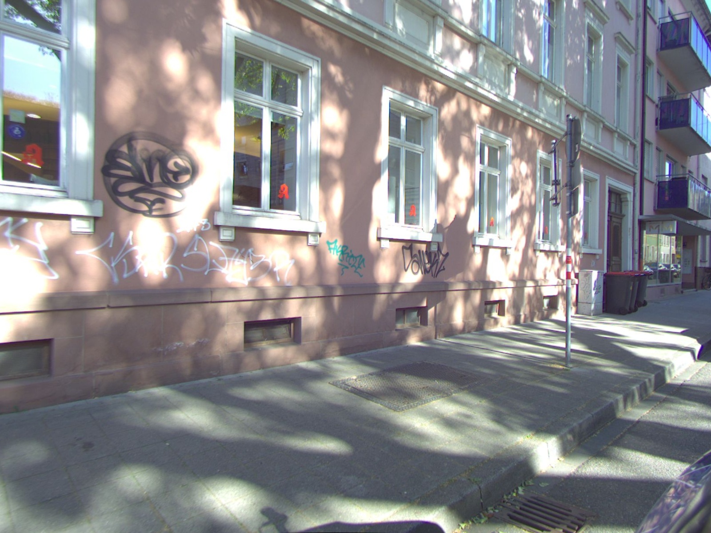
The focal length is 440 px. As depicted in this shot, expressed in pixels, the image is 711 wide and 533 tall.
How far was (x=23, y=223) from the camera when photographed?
3.39 metres

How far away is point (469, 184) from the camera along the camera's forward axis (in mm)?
7893

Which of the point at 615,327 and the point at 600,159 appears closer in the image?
the point at 615,327

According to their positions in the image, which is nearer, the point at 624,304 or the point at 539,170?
the point at 539,170

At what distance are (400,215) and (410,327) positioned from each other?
1671 millimetres

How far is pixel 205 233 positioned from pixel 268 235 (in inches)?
29.6

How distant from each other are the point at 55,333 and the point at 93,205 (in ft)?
3.52

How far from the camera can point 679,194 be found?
1598cm

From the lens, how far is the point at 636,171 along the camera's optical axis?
1451 centimetres

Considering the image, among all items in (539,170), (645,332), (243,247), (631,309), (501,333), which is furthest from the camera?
(631,309)

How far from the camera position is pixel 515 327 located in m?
8.47

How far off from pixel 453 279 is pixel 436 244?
687 mm

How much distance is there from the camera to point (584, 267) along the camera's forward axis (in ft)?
38.0

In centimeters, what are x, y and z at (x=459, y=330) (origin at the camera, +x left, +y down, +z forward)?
(-175, 104, 755)

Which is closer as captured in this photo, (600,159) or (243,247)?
(243,247)

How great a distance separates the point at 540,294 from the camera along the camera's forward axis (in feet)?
32.0

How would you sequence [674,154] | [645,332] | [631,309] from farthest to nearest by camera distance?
[674,154] → [631,309] → [645,332]

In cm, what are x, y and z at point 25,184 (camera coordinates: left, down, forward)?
(274, -66, 354)

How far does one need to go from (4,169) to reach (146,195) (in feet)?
3.55

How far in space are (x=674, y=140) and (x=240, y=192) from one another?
57.9 ft

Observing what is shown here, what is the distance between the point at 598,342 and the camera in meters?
7.40

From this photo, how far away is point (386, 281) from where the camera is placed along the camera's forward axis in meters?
6.36

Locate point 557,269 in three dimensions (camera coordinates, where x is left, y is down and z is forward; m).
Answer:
(-4.69, 0.07, 10.49)
